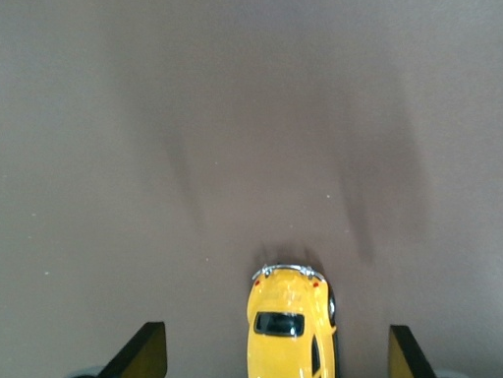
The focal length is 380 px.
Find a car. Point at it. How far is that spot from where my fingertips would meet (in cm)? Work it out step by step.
Where the fingertips would meet: pixel (280, 333), depth ≈ 16.4 cm
Car: pixel (294, 375), depth ≈ 18.9 cm
Ahead = object depth − fingertip depth = 18.9 − 16.4 = 2.5 cm
Right of the fingertips ≈ 0.5 cm
Down from the fingertips ≈ 3.0 cm
Total distance = √(ahead² + right² + down²) = √(2.5² + 0.5² + 3.0²) = 3.9 cm
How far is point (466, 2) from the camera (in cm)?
16.6
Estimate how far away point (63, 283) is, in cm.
26.0
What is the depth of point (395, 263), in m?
0.196
